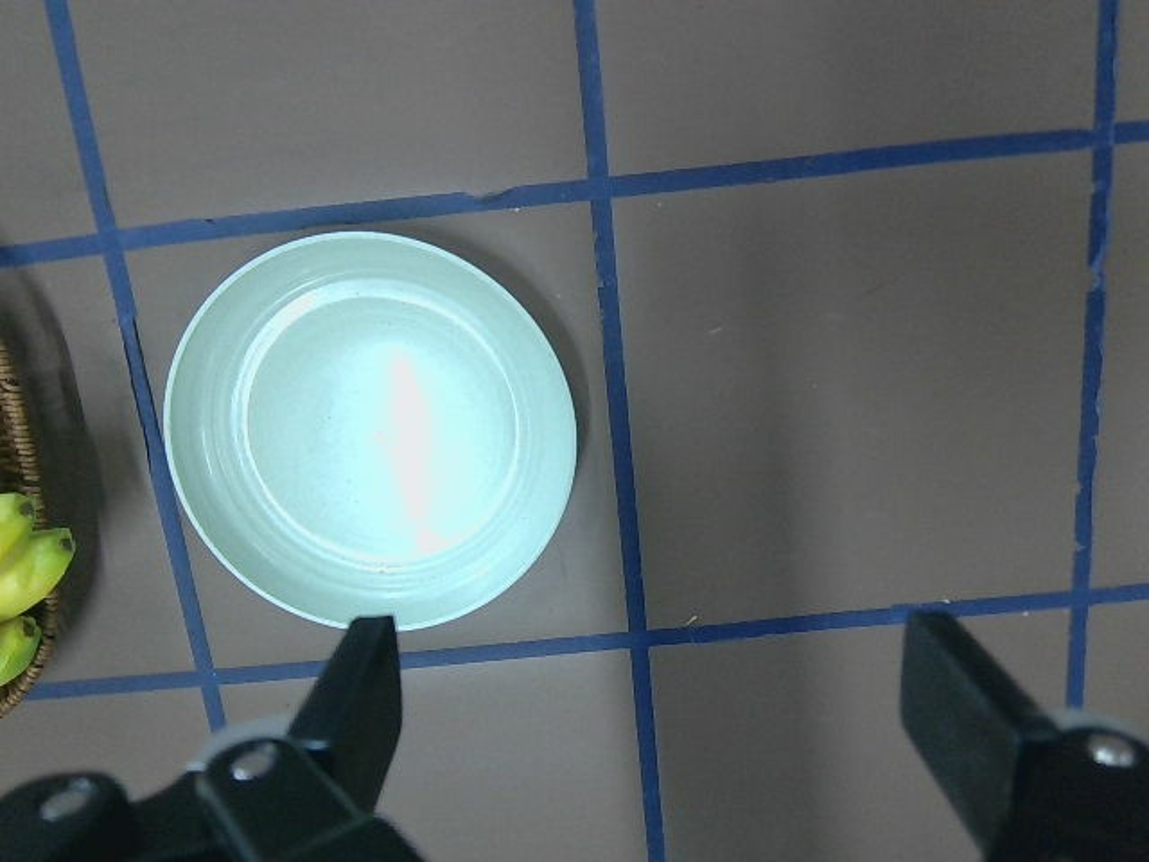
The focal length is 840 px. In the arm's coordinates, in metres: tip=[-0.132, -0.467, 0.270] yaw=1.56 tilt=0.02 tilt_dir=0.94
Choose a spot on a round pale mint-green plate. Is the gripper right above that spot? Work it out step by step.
Round pale mint-green plate: pixel (368, 413)
Spot straight below the gripper: (614, 388)
Offset right in the image ≈ -0.124 m
Offset up in the image ≈ -0.009 m
Image right, in the arm's axes = (cos(yaw), sin(yaw)) = (cos(1.56), sin(1.56)) = (0.011, 1.000)
Image up, in the arm's axes = (-sin(yaw), cos(yaw)) = (-1.000, 0.011)
Move = offset right × image right + offset up × image up = -0.124 × (0.011, 1.000) + (-0.009) × (-1.000, 0.011) = (0.008, -0.124) m
Goal = tip + move = (-0.132, -0.467) + (0.008, -0.124) = (-0.124, -0.591) m
Length of the move = √(0.008² + (-0.124)²) = 0.124 m
Lined up (within 0.02 m)? 0.124 ≥ 0.02, so no
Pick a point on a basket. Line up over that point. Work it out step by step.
Basket: pixel (18, 435)
Spot straight below the gripper: (614, 388)
Offset right in the image ≈ -0.281 m
Offset up in the image ≈ -0.011 m
Image right, in the arm's axes = (cos(yaw), sin(yaw)) = (cos(1.56), sin(1.56)) = (0.011, 1.000)
Image up, in the arm's axes = (-sin(yaw), cos(yaw)) = (-1.000, 0.011)
Move = offset right × image right + offset up × image up = -0.281 × (0.011, 1.000) + (-0.011) × (-1.000, 0.011) = (0.008, -0.281) m
Goal = tip + move = (-0.132, -0.467) + (0.008, -0.281) = (-0.124, -0.748) m
Length of the move = √(0.008² + (-0.281)²) = 0.281 m
Lined up before moving (within 0.02 m)? 0.281 ≥ 0.02, so no
